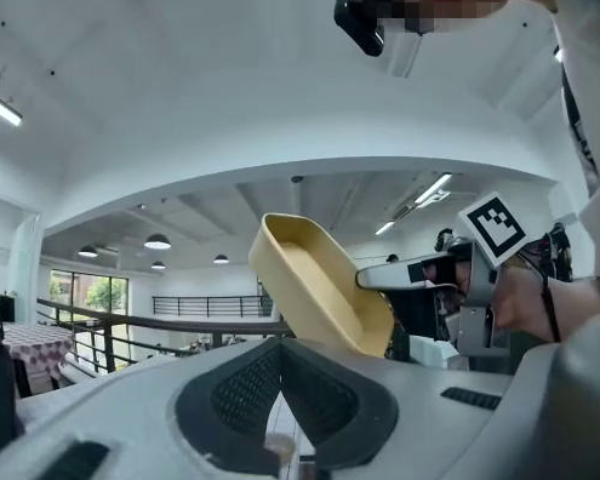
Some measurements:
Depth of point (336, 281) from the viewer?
0.8 ft

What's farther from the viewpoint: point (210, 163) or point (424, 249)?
point (424, 249)

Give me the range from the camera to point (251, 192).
13.6 ft

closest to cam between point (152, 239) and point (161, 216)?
point (152, 239)

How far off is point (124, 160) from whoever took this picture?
4.4 ft

